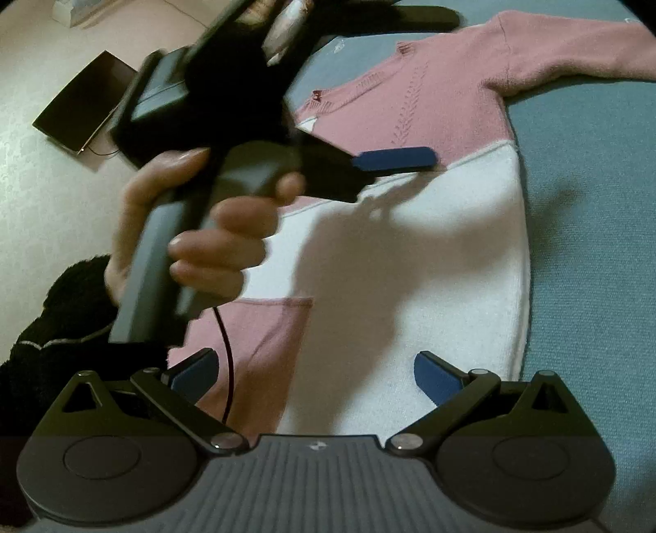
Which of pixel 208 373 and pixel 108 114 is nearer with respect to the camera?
pixel 208 373

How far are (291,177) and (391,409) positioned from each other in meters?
0.12

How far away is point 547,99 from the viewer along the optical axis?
0.474 ft

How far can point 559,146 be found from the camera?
0.432ft

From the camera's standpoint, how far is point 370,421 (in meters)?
0.15

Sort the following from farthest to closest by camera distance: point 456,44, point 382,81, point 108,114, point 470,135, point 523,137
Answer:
point 108,114
point 382,81
point 456,44
point 470,135
point 523,137

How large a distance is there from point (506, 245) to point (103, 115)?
6.872 ft

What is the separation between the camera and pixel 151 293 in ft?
0.41

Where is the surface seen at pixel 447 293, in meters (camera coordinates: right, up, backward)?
(0.069, -0.005, -0.154)

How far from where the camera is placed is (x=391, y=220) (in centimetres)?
20.9

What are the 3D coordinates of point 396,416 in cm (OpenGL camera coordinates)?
(4.0, -6.8, -14.3)

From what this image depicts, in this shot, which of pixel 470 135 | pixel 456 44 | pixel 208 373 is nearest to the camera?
pixel 208 373

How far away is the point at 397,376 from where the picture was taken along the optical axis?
0.506 feet

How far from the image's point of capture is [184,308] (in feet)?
0.43

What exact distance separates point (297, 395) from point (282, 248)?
153 mm

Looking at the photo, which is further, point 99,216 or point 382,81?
point 99,216

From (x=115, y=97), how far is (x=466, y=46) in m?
2.04

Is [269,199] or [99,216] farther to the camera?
[99,216]

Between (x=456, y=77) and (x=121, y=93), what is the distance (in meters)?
2.07

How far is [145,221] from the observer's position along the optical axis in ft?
0.48

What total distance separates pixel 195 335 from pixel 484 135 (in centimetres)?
37.5

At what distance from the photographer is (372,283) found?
0.20 meters

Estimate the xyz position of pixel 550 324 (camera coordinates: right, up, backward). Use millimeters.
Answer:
(108, -19, -110)
